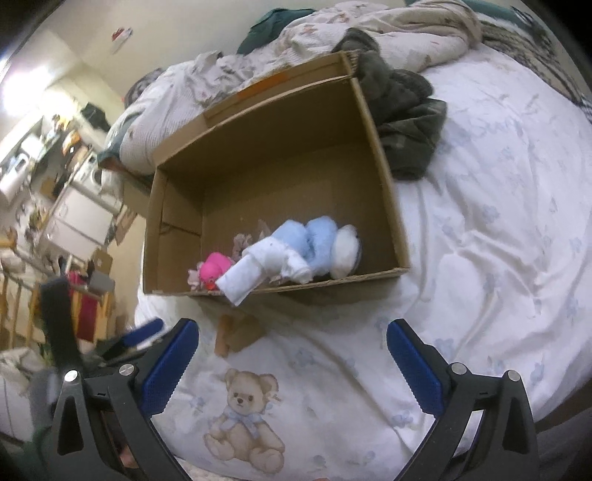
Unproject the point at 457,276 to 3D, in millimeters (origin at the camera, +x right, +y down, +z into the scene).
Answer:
(161, 20, 181)

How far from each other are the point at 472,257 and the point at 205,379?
34.3 cm

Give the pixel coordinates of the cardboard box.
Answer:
[381, 178]

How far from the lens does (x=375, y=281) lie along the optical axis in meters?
0.215

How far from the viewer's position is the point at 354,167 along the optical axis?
9.97 inches

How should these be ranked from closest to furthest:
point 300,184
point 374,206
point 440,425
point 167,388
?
point 440,425
point 167,388
point 374,206
point 300,184

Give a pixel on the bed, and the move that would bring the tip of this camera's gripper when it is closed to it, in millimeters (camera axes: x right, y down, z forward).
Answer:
(481,229), offset (200, -65, 53)

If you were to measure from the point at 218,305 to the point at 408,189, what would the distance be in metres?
0.284

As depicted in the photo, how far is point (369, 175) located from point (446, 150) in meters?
0.126

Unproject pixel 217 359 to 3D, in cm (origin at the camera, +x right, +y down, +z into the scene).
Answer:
(-9.7, 13.0, 25.4)

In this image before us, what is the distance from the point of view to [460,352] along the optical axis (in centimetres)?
15.1

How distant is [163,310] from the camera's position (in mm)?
331

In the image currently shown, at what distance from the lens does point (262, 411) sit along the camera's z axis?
0.202 metres

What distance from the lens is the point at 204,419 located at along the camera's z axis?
219 mm

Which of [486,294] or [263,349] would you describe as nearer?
[486,294]

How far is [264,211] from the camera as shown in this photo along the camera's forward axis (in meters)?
0.296

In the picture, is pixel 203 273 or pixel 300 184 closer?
pixel 203 273

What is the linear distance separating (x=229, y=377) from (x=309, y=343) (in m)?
0.110

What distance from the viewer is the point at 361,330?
0.201 meters
